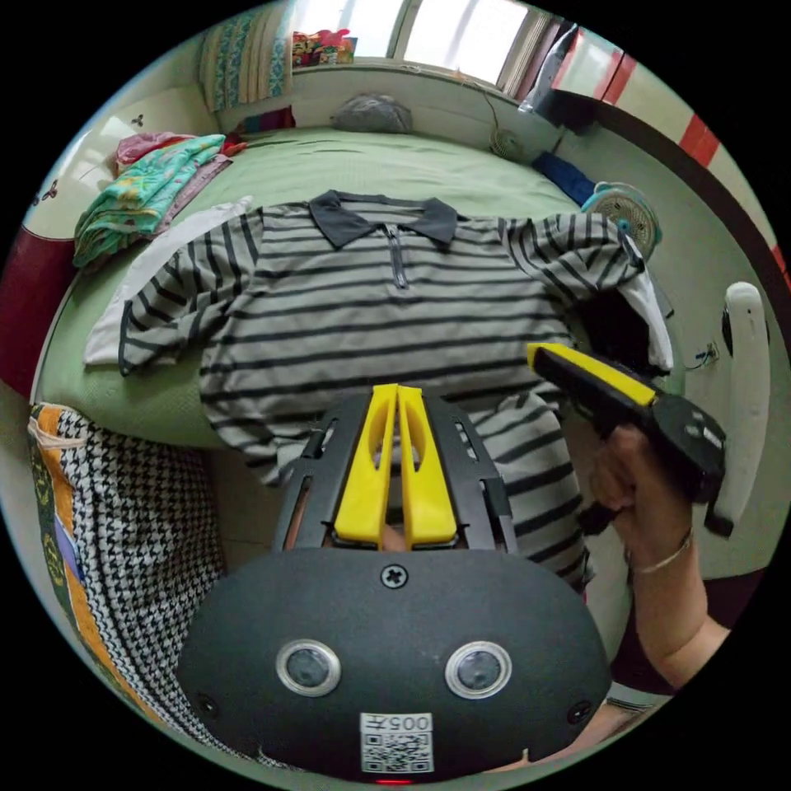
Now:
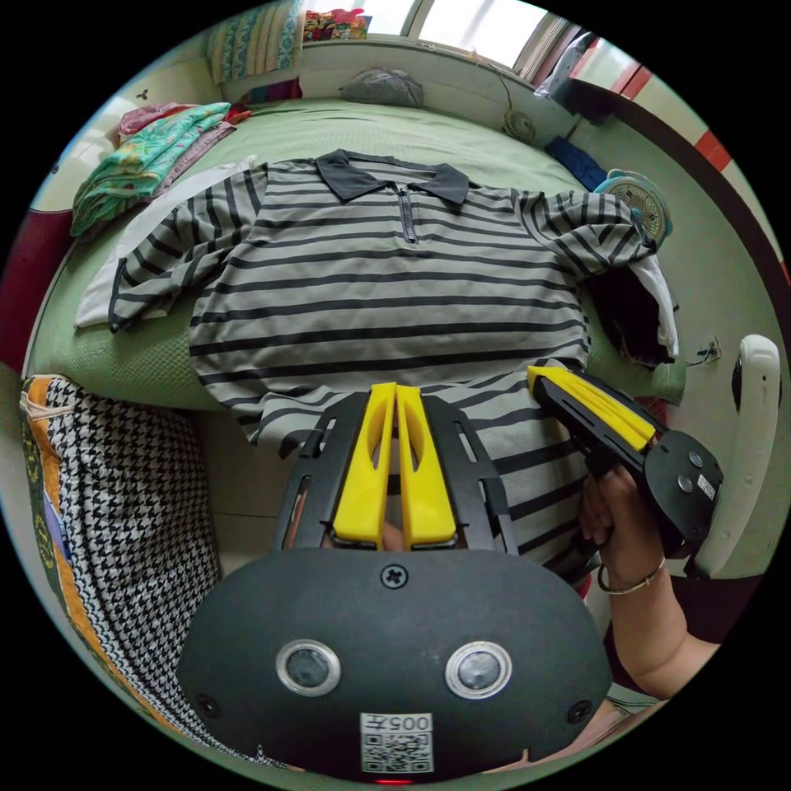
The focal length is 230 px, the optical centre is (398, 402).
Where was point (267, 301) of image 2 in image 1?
[269, 353]
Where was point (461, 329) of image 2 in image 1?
[451, 371]
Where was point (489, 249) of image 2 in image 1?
[478, 287]
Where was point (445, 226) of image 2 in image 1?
[434, 267]
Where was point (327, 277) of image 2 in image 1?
[323, 328]
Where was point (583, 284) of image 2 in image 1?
[572, 310]
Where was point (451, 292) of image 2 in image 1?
[440, 337]
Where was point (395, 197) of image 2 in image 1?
[385, 240]
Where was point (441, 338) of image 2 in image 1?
[432, 382]
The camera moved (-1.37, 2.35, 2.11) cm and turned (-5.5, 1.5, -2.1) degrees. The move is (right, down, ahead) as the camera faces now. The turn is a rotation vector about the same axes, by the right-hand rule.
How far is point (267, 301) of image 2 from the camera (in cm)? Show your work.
Match in image 1: (269, 353)
Lens distortion: too large to triangulate
Estimated depth: about 22.2 cm
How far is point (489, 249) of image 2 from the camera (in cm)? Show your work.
Match in image 1: (478, 287)
Lens distortion: too large to triangulate
Estimated depth: about 28.5 cm
